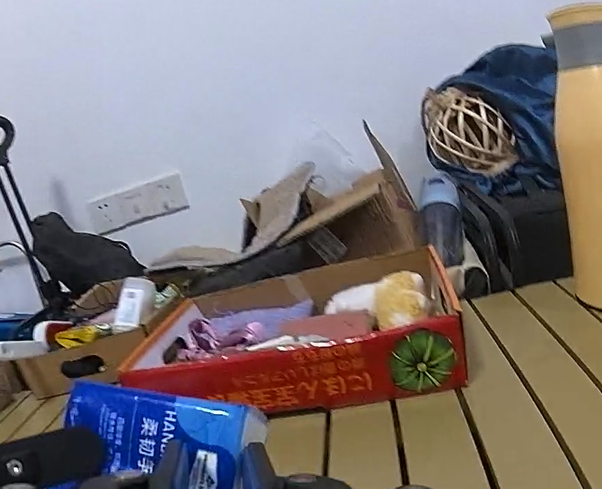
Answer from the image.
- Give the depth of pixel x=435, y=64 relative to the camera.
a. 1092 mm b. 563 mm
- a
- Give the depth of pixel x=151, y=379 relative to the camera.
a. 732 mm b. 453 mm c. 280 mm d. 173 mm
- b
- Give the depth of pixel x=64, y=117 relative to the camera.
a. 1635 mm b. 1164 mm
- b
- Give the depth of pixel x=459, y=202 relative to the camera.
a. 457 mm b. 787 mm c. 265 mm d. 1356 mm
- b
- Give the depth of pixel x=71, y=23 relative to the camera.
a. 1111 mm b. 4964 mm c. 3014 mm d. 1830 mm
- a
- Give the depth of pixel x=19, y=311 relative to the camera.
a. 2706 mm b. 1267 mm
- b
